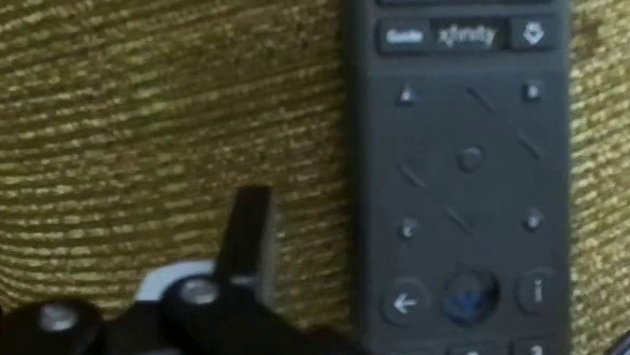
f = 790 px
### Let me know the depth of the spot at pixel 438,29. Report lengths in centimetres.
14.9cm.

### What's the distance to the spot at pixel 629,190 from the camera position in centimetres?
18.8cm.

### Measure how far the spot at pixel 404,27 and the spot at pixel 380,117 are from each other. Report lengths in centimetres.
1.8cm.

